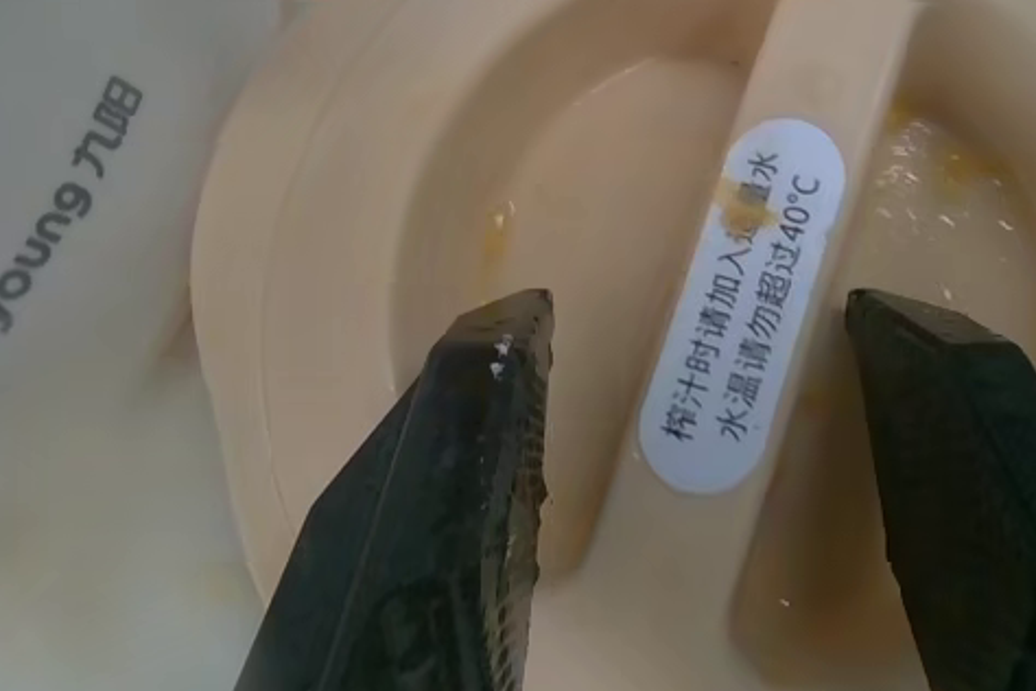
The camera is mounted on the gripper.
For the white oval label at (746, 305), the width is 1.2 cm.
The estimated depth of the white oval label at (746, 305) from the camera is 8.6 cm.
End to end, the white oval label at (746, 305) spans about 4.0 cm.
